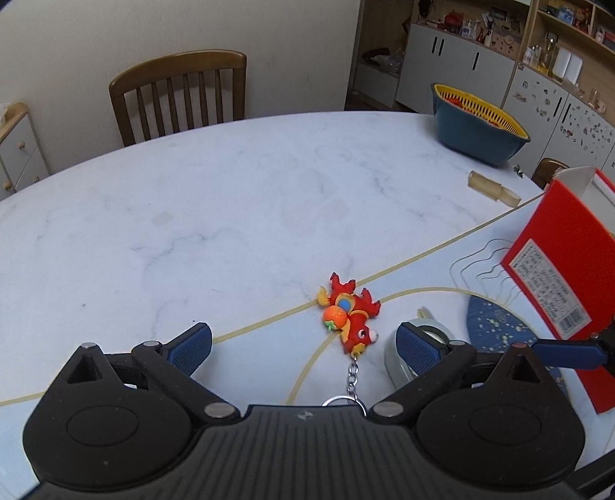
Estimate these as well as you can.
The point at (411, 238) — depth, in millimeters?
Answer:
254 mm.
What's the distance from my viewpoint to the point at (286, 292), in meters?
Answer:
0.205 m.
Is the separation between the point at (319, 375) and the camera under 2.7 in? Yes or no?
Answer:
No.
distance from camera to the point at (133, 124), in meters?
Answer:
0.759 m.
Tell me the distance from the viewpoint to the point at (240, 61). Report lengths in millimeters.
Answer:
763 mm.
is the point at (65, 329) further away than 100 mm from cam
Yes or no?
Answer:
Yes.
